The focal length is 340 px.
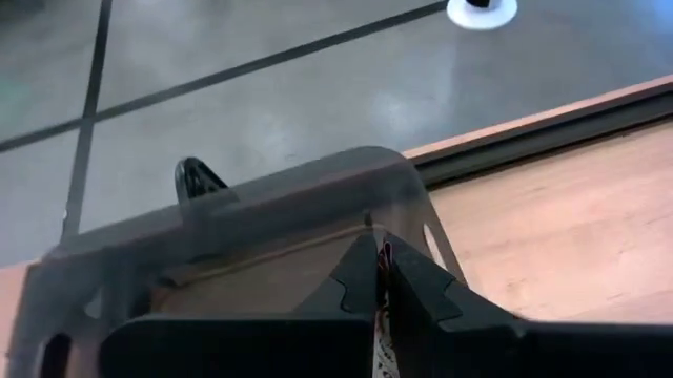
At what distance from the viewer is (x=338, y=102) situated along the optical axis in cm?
137.6

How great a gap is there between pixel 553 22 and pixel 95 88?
6.920ft

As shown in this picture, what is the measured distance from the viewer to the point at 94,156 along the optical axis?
1469mm

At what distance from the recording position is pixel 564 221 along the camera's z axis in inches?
8.54

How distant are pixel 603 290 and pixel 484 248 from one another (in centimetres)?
6.7

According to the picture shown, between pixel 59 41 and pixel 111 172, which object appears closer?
pixel 111 172

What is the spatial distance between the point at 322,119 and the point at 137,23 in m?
1.35

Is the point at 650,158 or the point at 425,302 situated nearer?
the point at 425,302

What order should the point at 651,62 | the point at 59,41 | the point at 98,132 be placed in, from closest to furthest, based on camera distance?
the point at 651,62, the point at 98,132, the point at 59,41

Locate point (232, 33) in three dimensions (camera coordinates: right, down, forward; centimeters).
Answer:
(-53.3, -79.8, 169.2)

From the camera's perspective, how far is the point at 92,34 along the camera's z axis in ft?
6.24

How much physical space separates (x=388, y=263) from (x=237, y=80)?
1.61 metres

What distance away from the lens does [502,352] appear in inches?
1.48

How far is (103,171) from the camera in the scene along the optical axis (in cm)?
142.1

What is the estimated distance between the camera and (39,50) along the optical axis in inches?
75.40

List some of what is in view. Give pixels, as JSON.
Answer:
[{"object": "thin packet", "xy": [383, 341]}]

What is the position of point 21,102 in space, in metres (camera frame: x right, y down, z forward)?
(-1.620, -0.460, 1.719)

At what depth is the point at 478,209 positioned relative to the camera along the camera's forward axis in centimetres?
23.0
